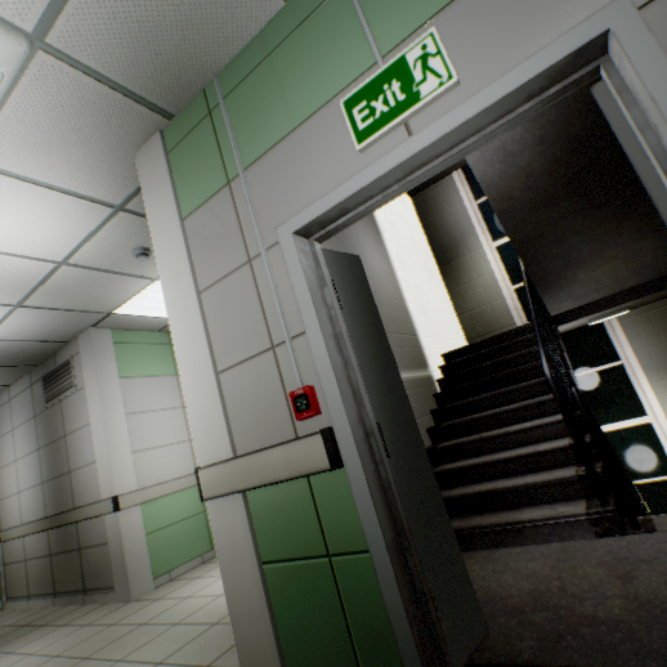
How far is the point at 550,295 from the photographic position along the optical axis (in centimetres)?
505

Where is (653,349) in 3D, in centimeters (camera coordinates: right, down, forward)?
(470, 24, 629)

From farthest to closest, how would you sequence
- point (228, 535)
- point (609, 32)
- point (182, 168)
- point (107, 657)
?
point (107, 657) > point (182, 168) > point (228, 535) > point (609, 32)

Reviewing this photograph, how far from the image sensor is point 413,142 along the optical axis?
172 centimetres

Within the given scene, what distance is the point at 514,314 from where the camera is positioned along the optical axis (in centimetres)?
727

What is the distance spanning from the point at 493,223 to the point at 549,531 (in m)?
6.05

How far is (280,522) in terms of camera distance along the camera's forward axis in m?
2.03

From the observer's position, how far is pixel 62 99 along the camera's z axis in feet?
7.38

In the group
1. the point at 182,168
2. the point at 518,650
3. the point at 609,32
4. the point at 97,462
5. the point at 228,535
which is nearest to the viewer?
the point at 609,32

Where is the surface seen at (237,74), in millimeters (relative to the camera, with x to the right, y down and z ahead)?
(-554, -1484, 2322)

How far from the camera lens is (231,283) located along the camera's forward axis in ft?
7.47

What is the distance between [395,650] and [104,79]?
3150 millimetres

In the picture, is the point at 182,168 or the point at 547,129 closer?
the point at 182,168

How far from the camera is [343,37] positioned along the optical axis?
1.95 m

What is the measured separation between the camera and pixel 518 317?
725 cm

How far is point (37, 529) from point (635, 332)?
9.20m

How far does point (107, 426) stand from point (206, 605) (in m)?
2.49

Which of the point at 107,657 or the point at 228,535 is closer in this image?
the point at 228,535

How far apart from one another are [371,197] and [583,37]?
3.01ft

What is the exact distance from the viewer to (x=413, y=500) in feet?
6.67

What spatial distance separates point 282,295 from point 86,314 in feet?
12.9

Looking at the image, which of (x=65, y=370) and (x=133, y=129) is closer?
(x=133, y=129)

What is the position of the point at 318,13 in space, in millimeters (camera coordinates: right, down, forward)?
(-79, -1593, 2034)
